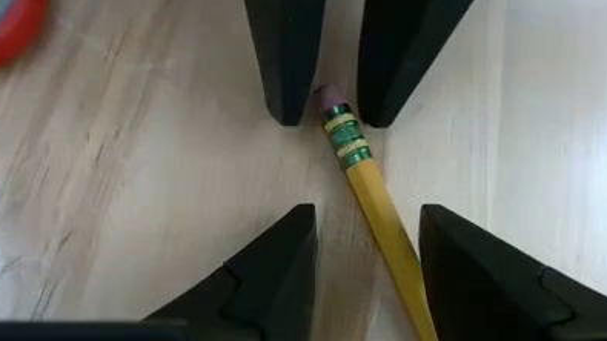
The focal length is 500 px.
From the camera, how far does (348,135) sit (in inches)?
4.62

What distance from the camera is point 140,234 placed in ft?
0.343

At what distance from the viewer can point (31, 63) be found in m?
0.109

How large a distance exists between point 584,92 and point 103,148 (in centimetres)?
13.3

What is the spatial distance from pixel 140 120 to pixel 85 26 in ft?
0.085

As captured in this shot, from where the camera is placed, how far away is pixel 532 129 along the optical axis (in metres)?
0.136

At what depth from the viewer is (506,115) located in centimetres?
13.5

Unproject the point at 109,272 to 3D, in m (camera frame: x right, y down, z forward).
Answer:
(-0.038, 0.020, 0.101)

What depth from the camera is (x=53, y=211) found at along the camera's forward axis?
102 mm

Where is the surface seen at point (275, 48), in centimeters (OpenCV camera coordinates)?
(-0.6, -2.5, 9.9)

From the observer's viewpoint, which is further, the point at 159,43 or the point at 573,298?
the point at 159,43

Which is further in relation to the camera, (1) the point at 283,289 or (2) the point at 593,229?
(2) the point at 593,229

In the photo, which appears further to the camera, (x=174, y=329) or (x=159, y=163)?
(x=159, y=163)

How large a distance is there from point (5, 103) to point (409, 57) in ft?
0.279

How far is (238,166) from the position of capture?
0.113 m

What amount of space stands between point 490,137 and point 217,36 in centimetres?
7.6

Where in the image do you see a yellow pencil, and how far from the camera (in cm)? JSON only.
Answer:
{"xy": [371, 198], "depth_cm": 11.5}

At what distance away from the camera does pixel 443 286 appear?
3.52 inches
